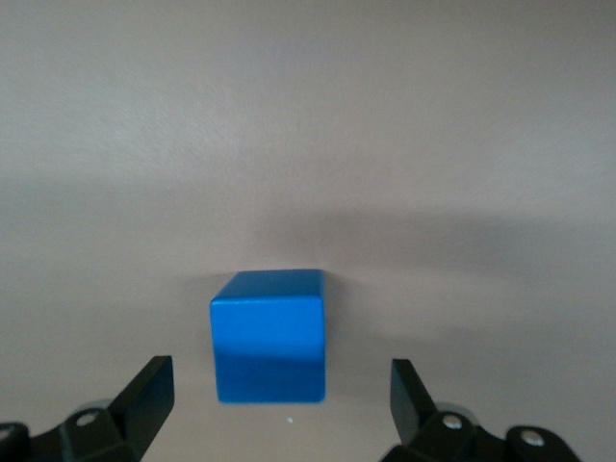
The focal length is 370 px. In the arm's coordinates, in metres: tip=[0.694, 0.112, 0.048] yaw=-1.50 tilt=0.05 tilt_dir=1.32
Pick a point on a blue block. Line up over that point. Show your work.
Blue block: at (269, 336)
Spot straight below the gripper: (285, 368)
Gap right in the picture ≈ -0.006 m
Gap up in the picture ≈ 0.015 m
Picture right, in the arm's axes = (cos(yaw), sin(yaw)) = (cos(-1.50), sin(-1.50)) = (0.071, -0.997)
Picture up, in the arm's axes = (-sin(yaw), cos(yaw)) = (0.997, 0.071)
Move = gap right * picture right + gap up * picture up = -0.006 * (0.071, -0.997) + 0.015 * (0.997, 0.071) = (0.015, 0.007) m
New position = tip + move = (0.694, 0.112) + (0.015, 0.007) = (0.709, 0.119) m
Length of the move = sqrt(0.015^2 + 0.007^2) = 0.017 m
Lined up before the move (within 0.02 m)? 0.017 < 0.02, so yes
